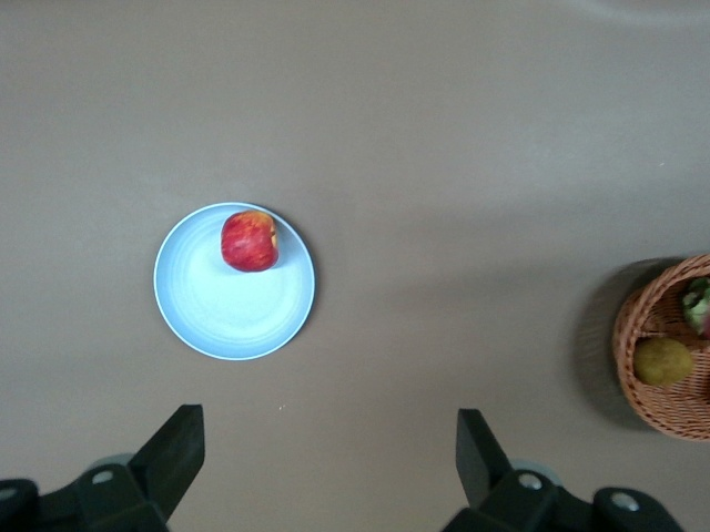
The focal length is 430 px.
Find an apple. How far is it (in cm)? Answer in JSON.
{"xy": [250, 248], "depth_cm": 50.0}
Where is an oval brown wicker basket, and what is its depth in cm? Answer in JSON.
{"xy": [677, 409], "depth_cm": 57.3}
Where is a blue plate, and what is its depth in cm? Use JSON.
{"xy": [233, 315], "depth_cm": 55.8}
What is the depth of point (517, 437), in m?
0.60
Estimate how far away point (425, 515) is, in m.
0.61
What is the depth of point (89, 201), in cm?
53.7
